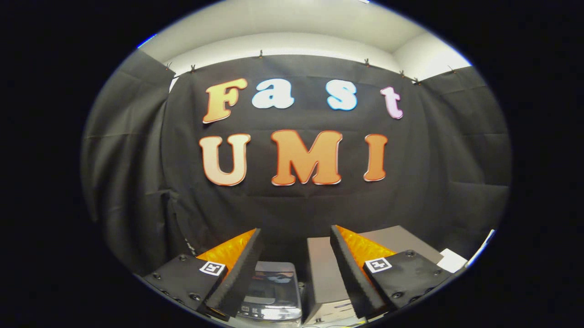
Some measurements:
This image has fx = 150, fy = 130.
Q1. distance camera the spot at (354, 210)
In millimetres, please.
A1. Maybe 782 millimetres.

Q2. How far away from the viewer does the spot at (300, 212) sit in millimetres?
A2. It's about 774 millimetres away.

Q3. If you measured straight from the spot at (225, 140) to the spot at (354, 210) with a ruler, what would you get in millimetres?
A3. The distance is about 857 millimetres.

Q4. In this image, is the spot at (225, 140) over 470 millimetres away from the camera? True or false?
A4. True.

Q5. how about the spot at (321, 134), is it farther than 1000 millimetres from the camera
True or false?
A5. False.

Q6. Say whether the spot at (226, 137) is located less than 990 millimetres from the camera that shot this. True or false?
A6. True.

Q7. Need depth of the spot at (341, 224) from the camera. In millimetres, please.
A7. Around 787 millimetres.

